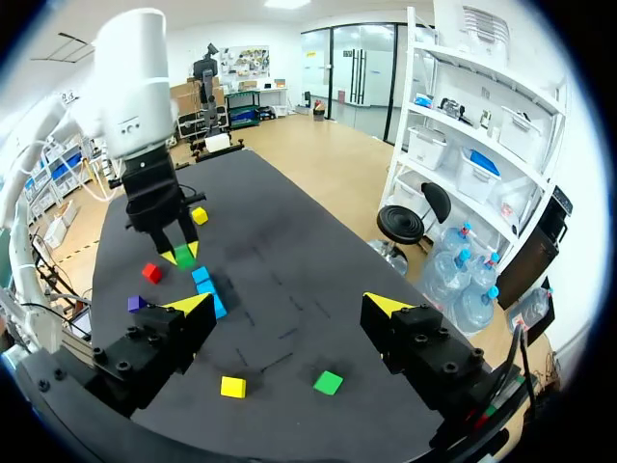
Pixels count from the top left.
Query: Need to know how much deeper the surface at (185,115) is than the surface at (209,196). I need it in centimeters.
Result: 228.5 cm.
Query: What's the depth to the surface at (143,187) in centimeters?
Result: 19.4 cm.
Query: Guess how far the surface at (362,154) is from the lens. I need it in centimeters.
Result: 260.9 cm.
